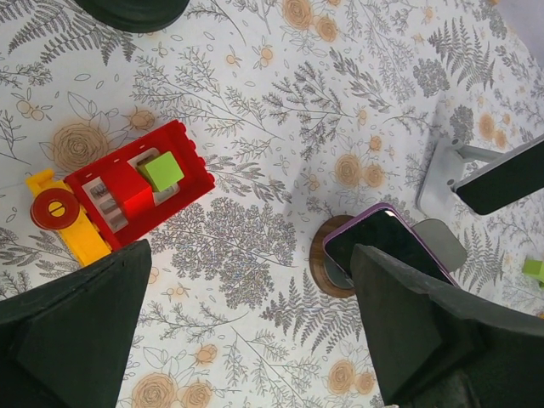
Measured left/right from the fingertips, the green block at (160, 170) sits 7.4 centimeters to the left.
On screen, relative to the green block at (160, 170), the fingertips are lower.
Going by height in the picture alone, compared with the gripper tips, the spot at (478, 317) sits lower.
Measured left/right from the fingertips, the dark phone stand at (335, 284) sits 8.9 centimeters to the right.
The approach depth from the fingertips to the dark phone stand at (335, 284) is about 11.2 centimeters.
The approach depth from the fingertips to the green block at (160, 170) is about 12.8 centimeters.
